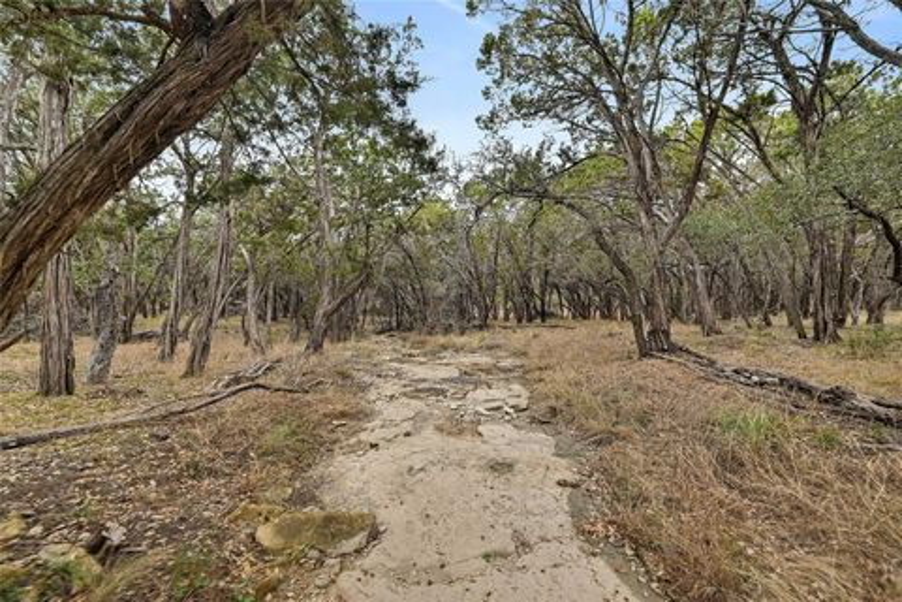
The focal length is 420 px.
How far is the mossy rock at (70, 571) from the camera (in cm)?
232.6
